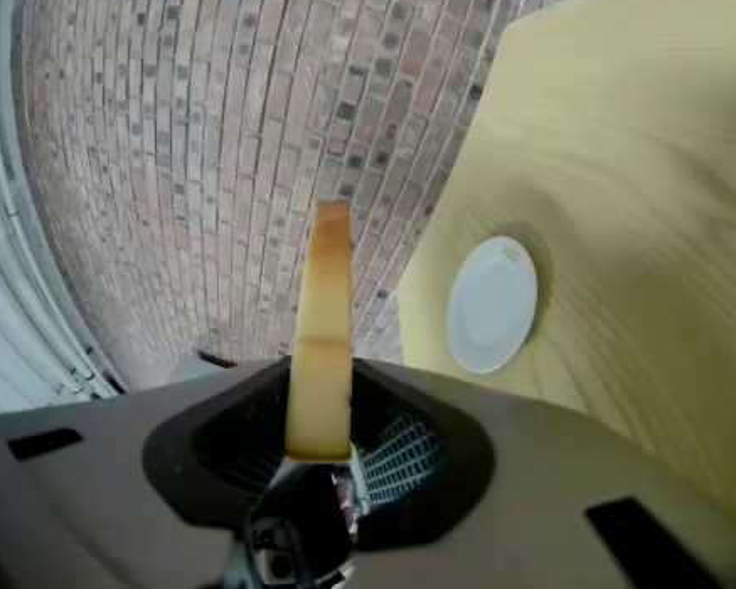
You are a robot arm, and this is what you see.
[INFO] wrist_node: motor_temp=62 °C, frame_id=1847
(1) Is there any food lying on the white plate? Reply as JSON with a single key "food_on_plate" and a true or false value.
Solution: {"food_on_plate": false}
(2) Is the spot at x=455, y=260 nearer than 0.2 m to the camera or not? Format: JSON
Solution: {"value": false}
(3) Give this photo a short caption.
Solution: Gripper view with brick wall and tablecloth
(4) camera to the spot at x=374, y=130 distance pls
I need it in meters. Format: JSON
Solution: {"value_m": 0.575}
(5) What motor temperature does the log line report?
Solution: The log line reports a motor temperature of 62 °C.
(6) Which is the more distant of the spot at x=450, y=359 and the slice located at x=322, y=323? Format: JSON
Solution: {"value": "spot at x=450, y=359"}
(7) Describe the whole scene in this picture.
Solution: A gripper holds up a long, pale yellow piece with a browned end, which looks like bread. Beyond it, a white plate sits on a yellow cloth, next to a surface of reddish and grey bricks. Some pale, ridged material shows at the left edge.
